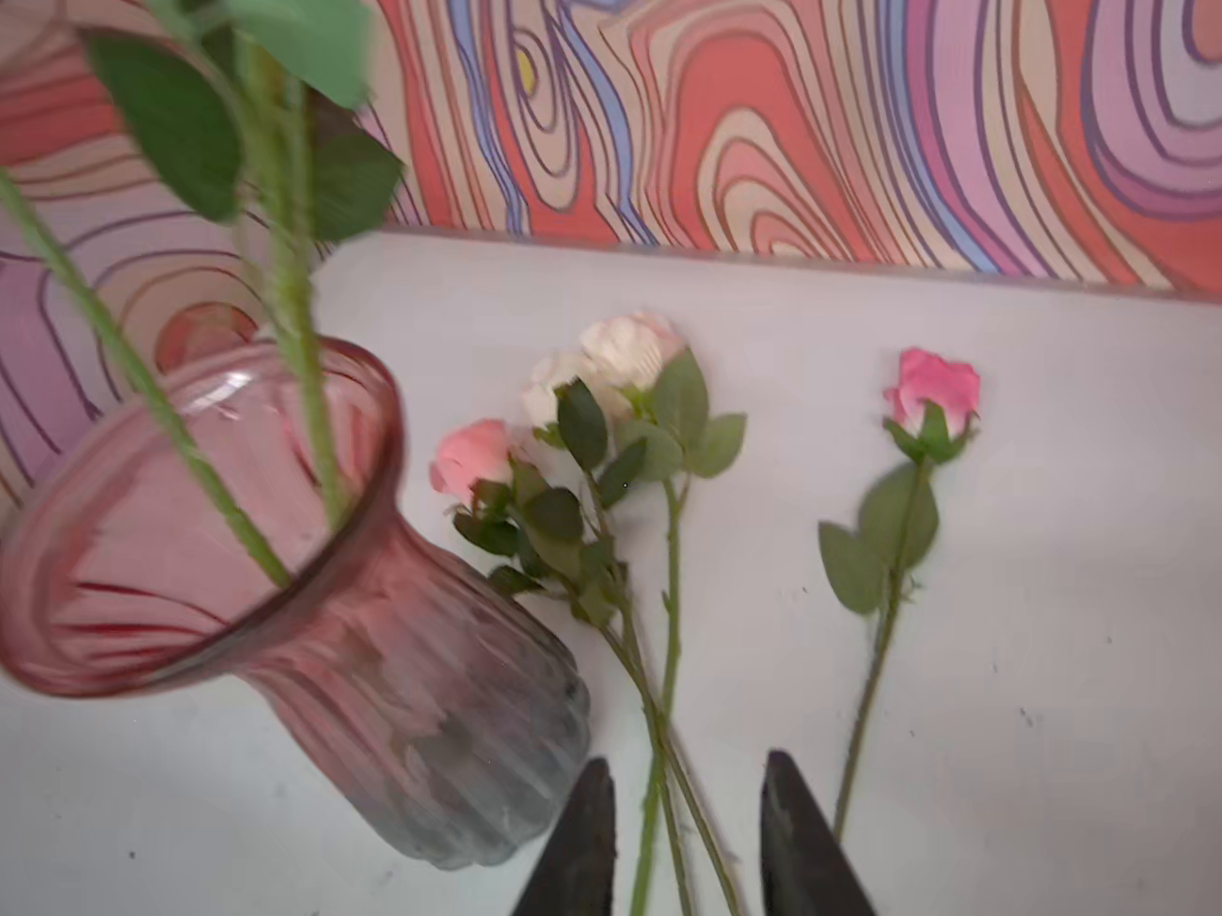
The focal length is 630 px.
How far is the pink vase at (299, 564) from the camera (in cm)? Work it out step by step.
True size ≈ 20.2 cm
Edge pixels: (66, 460), (586, 692)
Size in the image = √((586 − 66)² + (692 − 460)²) = 569 px
Depth = focal length × true size / size in the image = 630 × 20.2 / 569 = 22.4 cm
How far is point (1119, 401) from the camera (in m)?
0.392
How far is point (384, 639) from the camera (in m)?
0.183
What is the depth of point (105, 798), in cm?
33.0
